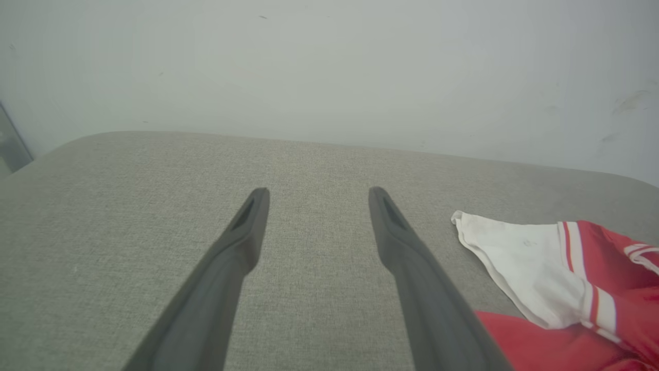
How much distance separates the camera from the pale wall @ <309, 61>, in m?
0.487
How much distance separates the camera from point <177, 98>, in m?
0.521
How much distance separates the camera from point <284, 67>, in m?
0.492
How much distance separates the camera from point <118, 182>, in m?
0.277
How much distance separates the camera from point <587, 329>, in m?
0.161
